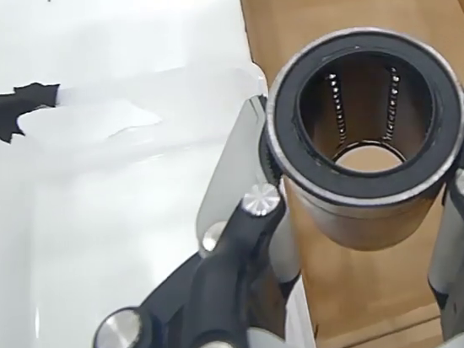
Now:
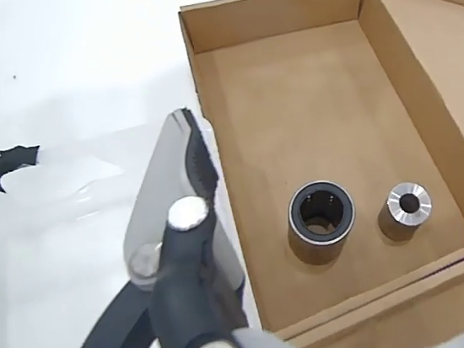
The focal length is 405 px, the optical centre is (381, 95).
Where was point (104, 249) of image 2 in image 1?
[140, 203]
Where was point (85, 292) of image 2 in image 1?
[116, 250]
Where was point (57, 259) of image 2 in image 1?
[88, 209]
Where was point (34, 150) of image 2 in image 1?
[53, 89]
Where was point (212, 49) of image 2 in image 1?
out of view
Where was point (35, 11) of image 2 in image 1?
out of view
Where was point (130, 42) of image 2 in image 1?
out of view
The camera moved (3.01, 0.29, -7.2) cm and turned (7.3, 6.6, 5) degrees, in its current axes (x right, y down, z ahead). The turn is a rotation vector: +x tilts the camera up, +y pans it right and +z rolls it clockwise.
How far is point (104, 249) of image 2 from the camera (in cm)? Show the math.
Same point in image 1: (140, 203)
Lens distortion: too large to triangulate
Estimated depth ~ 33.2 cm
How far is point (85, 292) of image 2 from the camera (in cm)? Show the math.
Same point in image 1: (116, 250)
Lens distortion: too large to triangulate
Estimated depth ~ 31.3 cm
